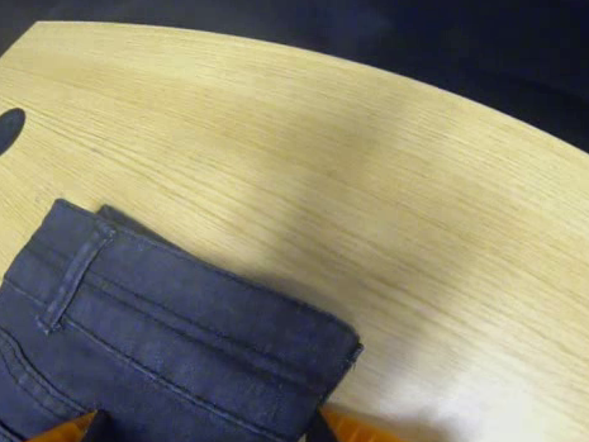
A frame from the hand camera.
Q: Depth of the waist near [208, 285] from the viewer? Use mm.
A: Maybe 164 mm.
Q: how far apart the tabletop near [461, 217] and the waist near [208, 285]
Use mm.
A: Roughly 120 mm in a straight line.
Q: Depth comparison between the tabletop near [461, 217] and the jeans near [132, 379]: which is farther?
A: I think the tabletop.
Q: Tell me the distance from the camera to the spot at pixel [367, 350]. Use mm.
A: Somewhere near 162 mm.
Q: How far apart, point to point, are the spot at pixel [367, 350] and the jeans near [132, 379]? Use mm.
A: My estimate is 100 mm.
